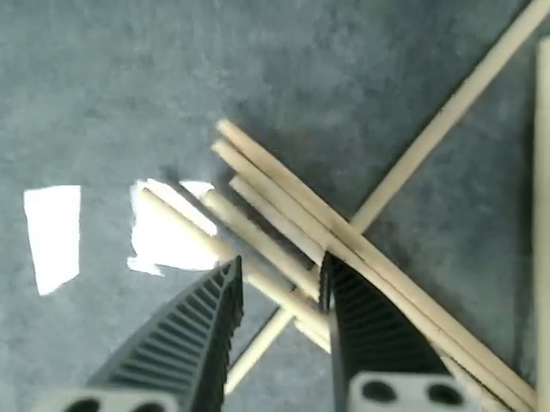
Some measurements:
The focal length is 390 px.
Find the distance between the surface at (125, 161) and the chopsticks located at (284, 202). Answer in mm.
~51 mm

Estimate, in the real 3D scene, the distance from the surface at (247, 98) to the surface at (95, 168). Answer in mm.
~53 mm

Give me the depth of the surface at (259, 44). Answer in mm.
~109 mm

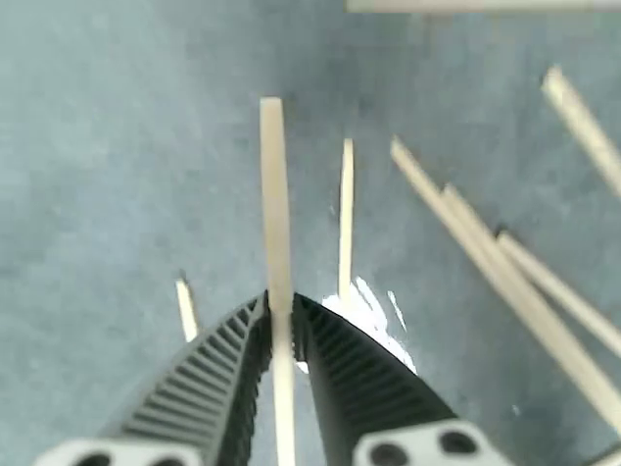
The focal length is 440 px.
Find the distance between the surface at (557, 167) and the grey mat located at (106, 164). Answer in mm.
~211 mm

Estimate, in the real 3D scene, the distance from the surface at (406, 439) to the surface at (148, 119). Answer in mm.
~190 mm

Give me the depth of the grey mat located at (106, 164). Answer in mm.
~221 mm

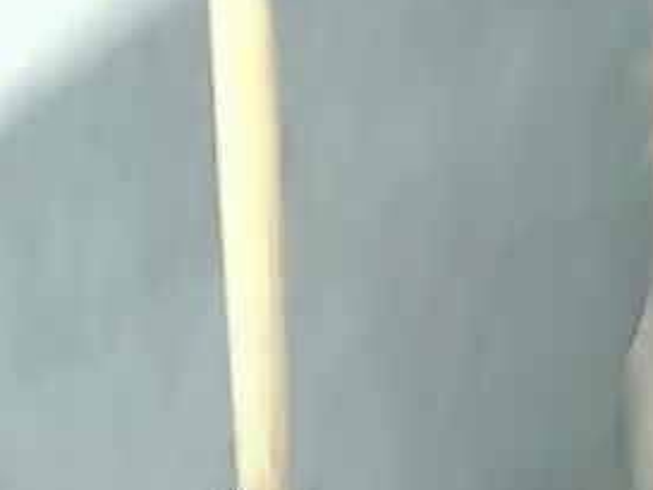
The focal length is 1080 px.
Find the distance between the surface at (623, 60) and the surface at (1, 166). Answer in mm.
~238 mm

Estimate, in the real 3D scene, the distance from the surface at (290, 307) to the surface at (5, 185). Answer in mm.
~131 mm

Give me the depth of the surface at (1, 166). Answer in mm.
~431 mm

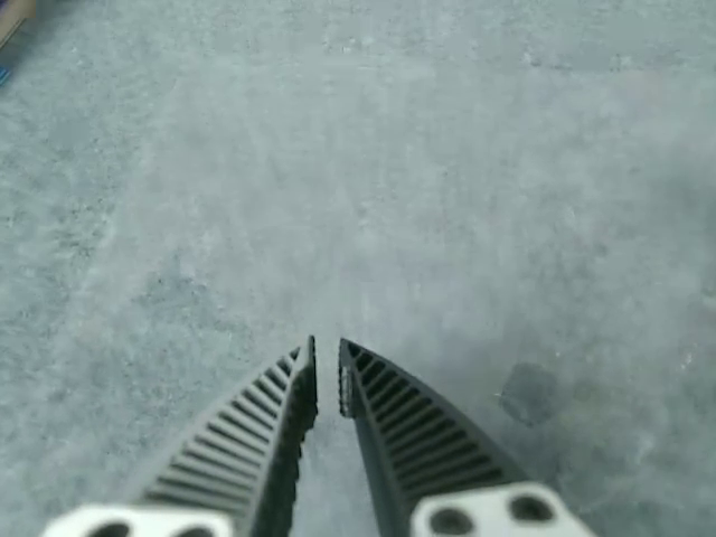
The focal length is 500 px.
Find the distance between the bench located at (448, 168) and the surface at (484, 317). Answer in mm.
~96 mm

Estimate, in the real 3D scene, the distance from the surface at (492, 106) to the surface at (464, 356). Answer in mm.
~169 mm

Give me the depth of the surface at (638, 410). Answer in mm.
~212 mm

